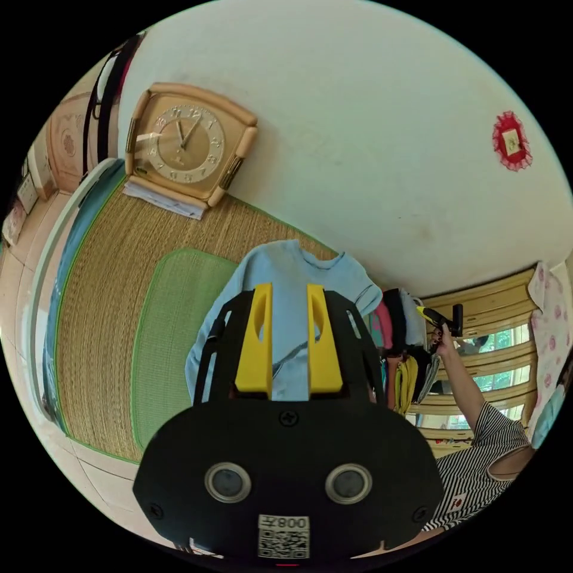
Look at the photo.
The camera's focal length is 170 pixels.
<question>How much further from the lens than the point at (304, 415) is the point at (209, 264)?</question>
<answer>~485 millimetres</answer>
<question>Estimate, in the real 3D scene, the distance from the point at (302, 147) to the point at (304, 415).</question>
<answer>~617 millimetres</answer>
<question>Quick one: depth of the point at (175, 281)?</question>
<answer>~461 millimetres</answer>
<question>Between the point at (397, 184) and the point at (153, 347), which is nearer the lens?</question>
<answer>the point at (153, 347)</answer>
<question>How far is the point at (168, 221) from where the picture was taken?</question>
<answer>~469 millimetres</answer>
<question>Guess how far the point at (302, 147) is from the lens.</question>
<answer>~412 millimetres</answer>
